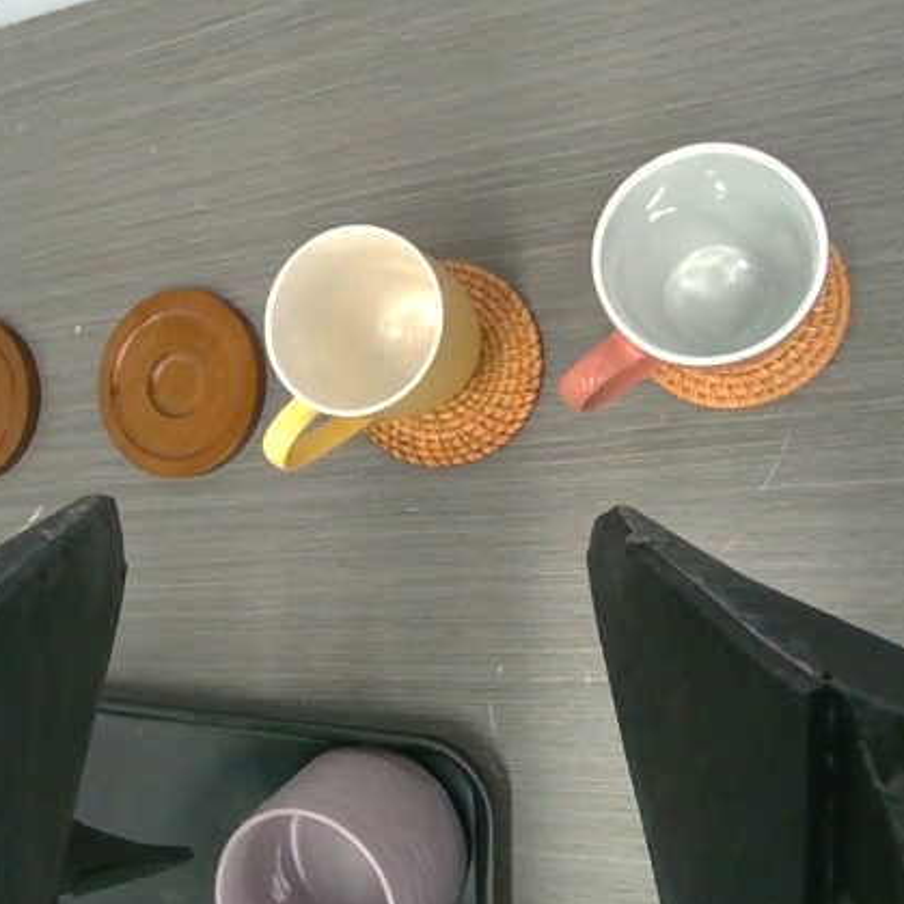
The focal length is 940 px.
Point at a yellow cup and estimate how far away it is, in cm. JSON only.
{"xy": [367, 313], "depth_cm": 44.7}
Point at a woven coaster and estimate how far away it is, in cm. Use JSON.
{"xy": [469, 426], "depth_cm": 47.8}
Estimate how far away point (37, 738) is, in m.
0.111
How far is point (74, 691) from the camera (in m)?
0.125
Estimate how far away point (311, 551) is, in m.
0.515
